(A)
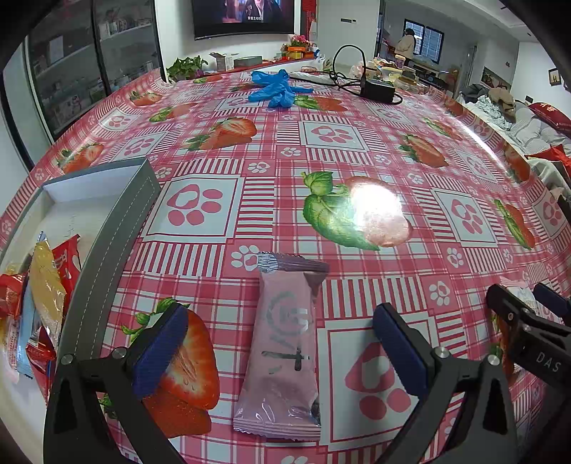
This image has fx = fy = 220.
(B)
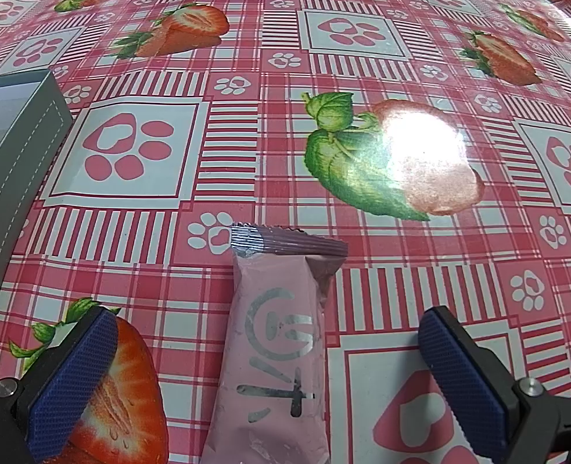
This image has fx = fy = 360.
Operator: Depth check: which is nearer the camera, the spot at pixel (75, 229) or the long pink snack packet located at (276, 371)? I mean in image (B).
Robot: The long pink snack packet located at (276, 371)
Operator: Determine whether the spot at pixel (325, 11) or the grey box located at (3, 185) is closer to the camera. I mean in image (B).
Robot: The grey box located at (3, 185)
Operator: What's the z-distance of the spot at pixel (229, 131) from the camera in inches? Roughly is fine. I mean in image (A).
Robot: 9 inches
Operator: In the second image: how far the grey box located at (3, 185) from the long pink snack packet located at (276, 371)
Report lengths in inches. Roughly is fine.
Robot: 5 inches
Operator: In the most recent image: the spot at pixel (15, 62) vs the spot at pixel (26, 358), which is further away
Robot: The spot at pixel (15, 62)
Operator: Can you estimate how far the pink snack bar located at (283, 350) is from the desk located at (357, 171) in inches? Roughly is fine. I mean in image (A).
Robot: 6 inches
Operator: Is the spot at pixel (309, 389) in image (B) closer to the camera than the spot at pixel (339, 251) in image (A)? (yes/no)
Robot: Yes
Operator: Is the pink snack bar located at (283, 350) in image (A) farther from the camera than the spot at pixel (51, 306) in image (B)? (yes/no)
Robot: No
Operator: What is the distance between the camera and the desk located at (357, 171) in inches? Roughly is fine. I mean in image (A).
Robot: 7 inches
